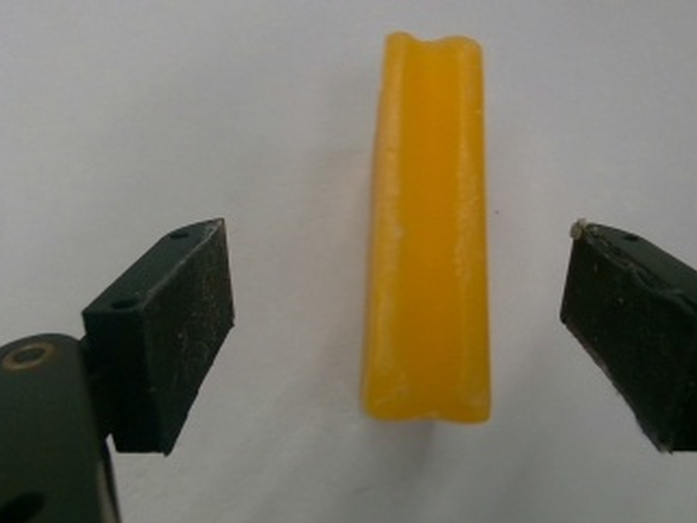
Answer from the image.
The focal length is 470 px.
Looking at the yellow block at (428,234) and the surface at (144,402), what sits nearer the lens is the surface at (144,402).
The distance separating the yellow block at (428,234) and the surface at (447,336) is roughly three centimetres.
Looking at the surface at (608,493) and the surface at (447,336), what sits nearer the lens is the surface at (447,336).
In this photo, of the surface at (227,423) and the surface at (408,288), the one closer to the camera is the surface at (408,288).
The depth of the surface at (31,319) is eighteen centimetres.
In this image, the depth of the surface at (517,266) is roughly nineteen centimetres.
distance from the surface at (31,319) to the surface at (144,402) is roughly fourteen centimetres
